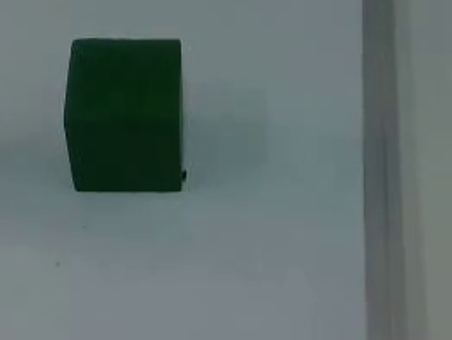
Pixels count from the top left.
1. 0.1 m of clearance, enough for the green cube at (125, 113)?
yes
